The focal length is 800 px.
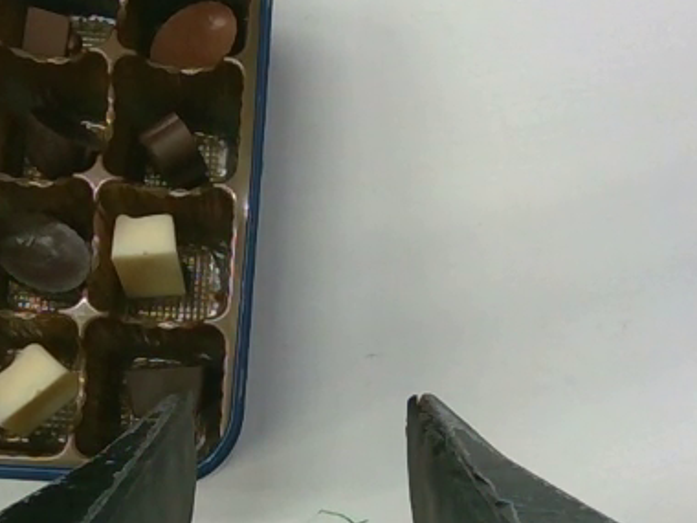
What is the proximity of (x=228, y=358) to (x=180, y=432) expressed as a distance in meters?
0.109

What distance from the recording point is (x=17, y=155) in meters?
0.273

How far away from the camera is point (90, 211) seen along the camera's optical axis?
0.258 meters

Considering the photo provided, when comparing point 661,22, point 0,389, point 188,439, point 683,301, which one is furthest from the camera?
point 661,22

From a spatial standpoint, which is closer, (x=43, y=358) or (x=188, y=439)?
(x=188, y=439)

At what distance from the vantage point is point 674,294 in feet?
1.027

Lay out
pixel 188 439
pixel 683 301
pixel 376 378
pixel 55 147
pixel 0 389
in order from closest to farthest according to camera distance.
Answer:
pixel 188 439
pixel 0 389
pixel 55 147
pixel 376 378
pixel 683 301

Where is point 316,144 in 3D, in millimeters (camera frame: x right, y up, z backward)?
(-13, 45, -309)

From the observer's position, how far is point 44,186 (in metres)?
0.248

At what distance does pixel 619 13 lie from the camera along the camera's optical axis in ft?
1.126

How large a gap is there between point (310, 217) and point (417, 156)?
1.93 inches

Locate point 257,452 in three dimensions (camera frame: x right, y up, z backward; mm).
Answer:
(-32, -67, -275)

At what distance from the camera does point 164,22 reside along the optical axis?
0.296 metres

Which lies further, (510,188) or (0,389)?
(510,188)

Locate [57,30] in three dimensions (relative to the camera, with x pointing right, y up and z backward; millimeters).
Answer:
(-102, 81, -279)

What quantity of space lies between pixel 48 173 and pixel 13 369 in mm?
70

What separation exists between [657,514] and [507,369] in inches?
2.98

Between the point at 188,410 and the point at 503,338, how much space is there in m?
0.185

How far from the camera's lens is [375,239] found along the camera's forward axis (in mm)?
302

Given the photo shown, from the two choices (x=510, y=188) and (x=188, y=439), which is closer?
(x=188, y=439)

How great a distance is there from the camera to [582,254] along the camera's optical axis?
0.312 m

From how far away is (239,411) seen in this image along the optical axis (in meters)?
0.223
